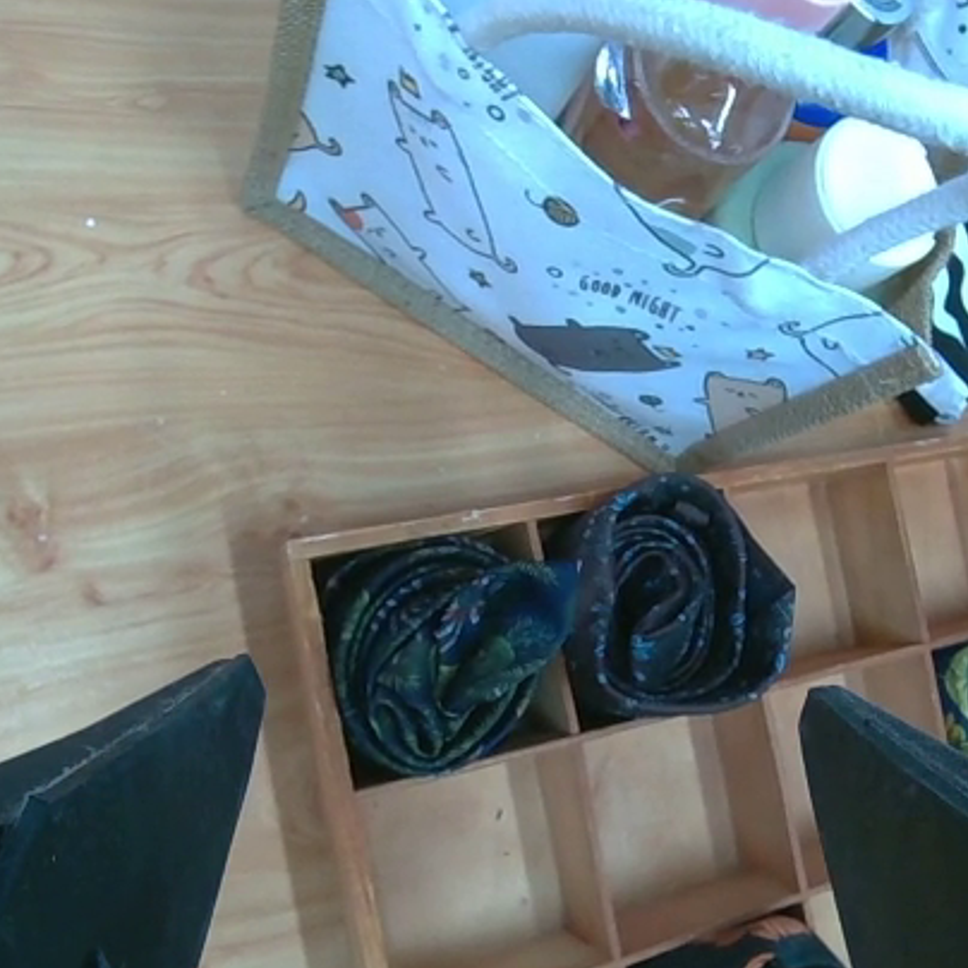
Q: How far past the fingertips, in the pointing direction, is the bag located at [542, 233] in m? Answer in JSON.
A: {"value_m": 0.178}
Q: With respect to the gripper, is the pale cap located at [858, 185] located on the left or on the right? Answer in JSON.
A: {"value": "right"}
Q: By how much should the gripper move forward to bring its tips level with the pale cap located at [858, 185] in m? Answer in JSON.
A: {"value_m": 0.183}
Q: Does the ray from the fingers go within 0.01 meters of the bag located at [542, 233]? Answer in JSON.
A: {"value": false}
